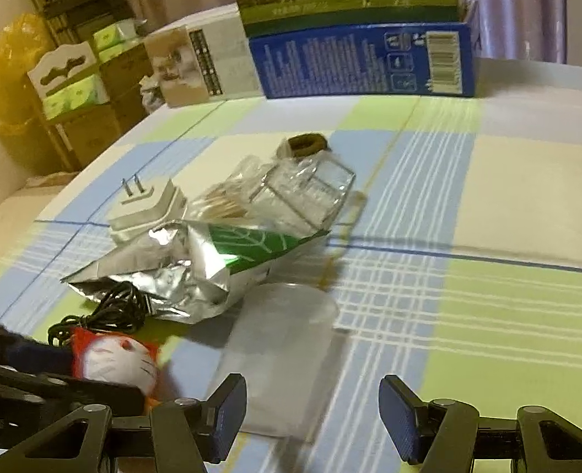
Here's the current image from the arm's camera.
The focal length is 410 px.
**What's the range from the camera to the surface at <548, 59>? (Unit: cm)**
109.9 cm

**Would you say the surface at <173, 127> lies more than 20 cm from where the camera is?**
yes

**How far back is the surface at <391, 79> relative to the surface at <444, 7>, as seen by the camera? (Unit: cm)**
7.9 cm

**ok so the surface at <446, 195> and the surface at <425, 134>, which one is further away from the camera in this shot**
the surface at <425, 134>

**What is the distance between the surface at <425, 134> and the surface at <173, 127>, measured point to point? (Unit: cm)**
35.4 cm

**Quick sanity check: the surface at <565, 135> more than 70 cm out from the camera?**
no

